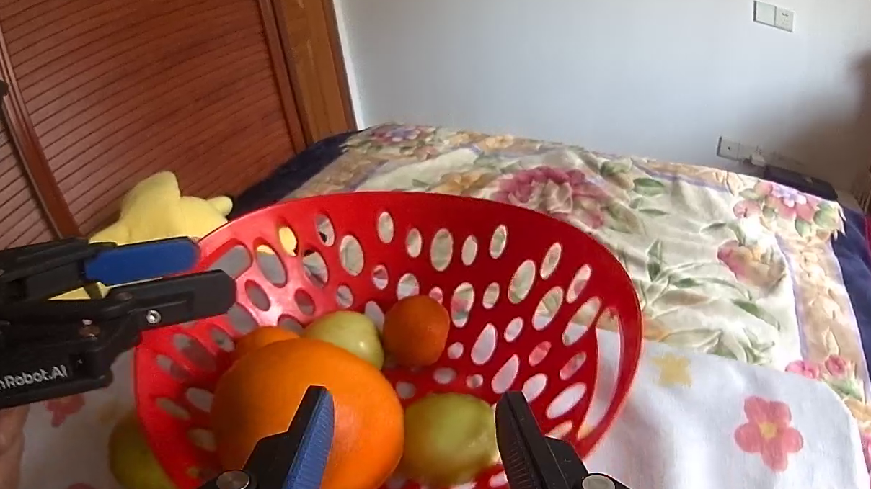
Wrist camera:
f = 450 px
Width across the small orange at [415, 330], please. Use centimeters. 4.1 cm.
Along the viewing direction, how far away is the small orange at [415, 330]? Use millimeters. 269 mm.
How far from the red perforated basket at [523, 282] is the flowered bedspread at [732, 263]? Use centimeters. 70.8 cm.
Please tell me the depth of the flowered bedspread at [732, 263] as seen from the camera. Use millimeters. 701 mm.
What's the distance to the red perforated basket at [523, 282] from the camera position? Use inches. 10.2 in.
